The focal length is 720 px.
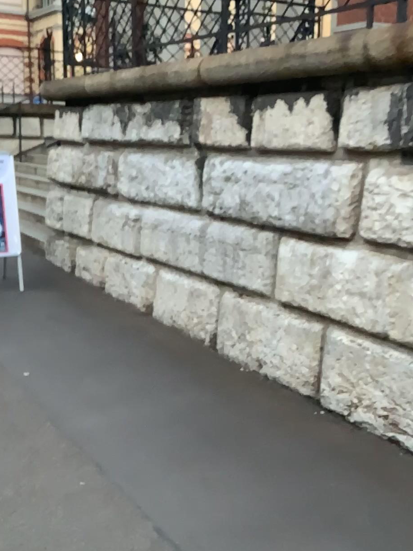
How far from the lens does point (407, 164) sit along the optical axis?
3.37 meters

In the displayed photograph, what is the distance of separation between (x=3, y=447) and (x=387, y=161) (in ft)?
7.39

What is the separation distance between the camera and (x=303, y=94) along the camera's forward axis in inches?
159

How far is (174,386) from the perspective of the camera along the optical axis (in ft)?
13.5

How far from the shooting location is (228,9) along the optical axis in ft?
15.3

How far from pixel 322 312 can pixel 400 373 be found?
2.00 ft

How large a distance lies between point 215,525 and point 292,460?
0.64 metres

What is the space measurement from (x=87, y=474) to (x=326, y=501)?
1000mm

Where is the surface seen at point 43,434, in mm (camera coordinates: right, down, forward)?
(-777, 755, 3464)

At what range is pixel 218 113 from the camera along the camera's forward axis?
4.71 m

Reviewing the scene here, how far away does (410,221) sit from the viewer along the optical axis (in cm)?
335

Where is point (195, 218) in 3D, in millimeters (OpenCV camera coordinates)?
(-76, -389, 4874)

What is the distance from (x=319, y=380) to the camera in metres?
3.93

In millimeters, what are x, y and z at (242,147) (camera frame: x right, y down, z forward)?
(226, -803, 4481)

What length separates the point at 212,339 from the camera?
478 centimetres

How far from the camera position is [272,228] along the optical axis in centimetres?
424

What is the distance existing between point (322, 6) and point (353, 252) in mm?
1337

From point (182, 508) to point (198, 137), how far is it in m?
2.72
